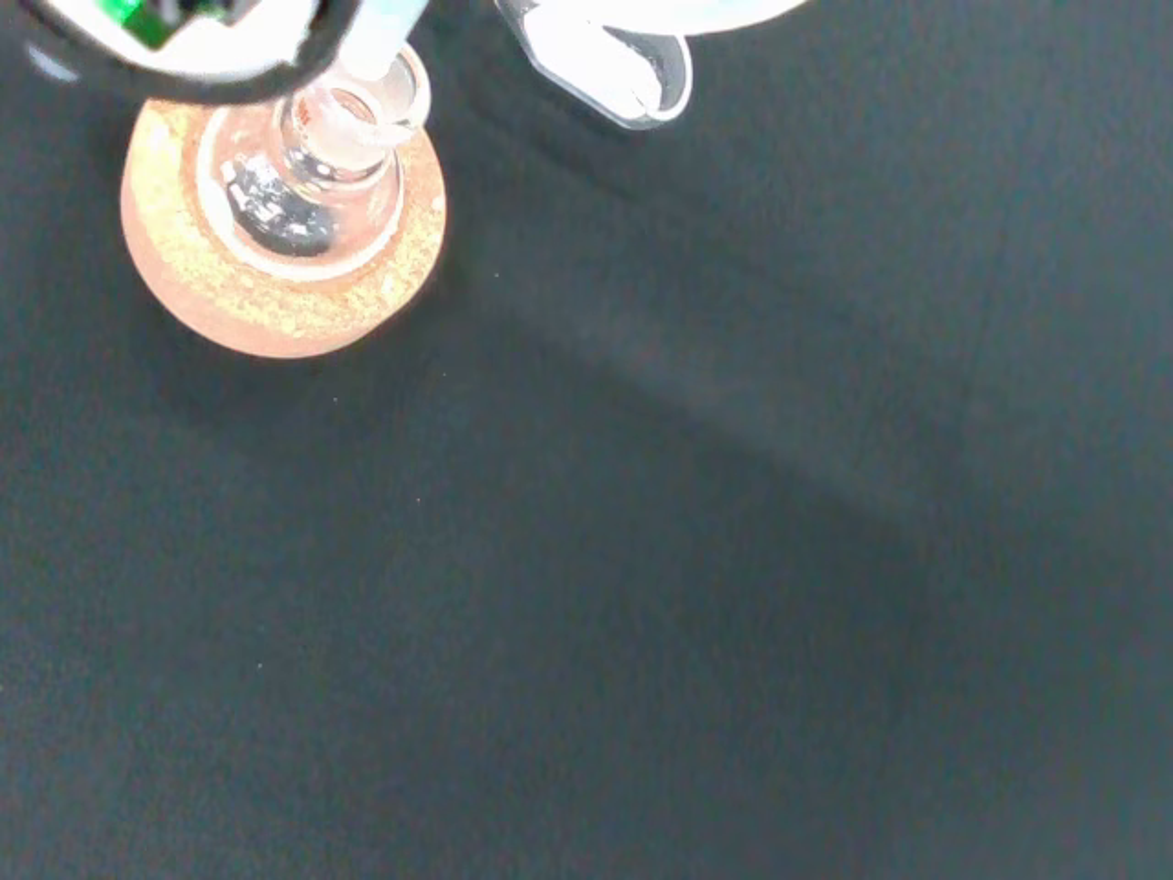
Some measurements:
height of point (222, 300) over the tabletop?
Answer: It's 2.8 cm up.
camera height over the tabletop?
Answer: The camera is at 30.3 cm.
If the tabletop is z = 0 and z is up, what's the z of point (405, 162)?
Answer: It's 3.1 cm up.
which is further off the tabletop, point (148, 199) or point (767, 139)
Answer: Point (148, 199) is higher.
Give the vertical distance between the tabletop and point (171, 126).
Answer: It's 2.7 cm up.
